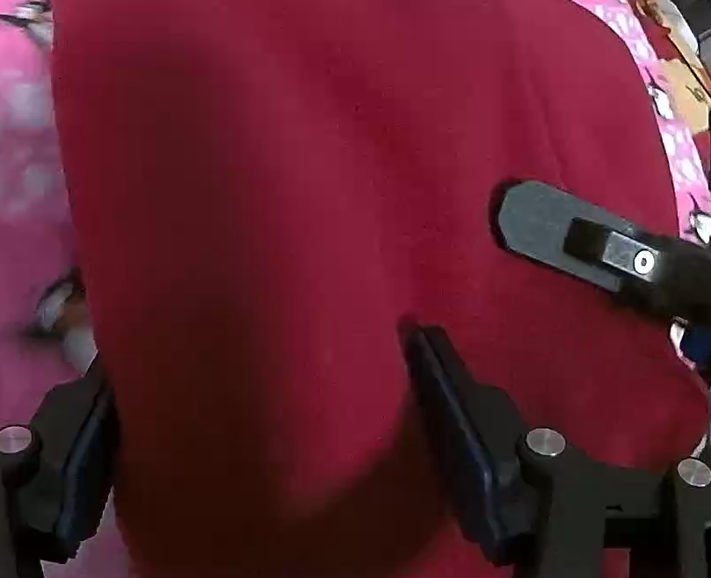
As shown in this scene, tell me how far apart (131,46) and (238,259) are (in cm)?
4.9

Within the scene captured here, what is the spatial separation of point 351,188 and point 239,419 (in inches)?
2.10

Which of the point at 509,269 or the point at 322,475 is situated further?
the point at 509,269

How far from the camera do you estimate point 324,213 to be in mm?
108

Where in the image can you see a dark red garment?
(328, 161)

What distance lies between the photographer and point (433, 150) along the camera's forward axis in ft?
0.42

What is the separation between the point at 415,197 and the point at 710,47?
1.20 m

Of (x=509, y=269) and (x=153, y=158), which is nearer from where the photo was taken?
(x=153, y=158)

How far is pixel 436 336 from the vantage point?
11.3 centimetres

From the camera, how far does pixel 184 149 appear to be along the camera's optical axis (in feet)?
0.32

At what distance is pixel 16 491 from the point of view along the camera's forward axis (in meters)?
0.07

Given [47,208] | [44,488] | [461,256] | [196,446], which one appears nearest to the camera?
[44,488]

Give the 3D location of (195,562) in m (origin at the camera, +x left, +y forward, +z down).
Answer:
(0.029, 0.093, 0.055)

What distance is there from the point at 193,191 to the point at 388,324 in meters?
0.05

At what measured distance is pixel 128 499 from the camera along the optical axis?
89 mm

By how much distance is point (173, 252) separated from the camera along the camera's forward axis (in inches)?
3.76

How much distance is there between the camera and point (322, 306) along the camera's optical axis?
0.339ft

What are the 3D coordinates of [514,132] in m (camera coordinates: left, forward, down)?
(-0.046, 0.146, -0.043)
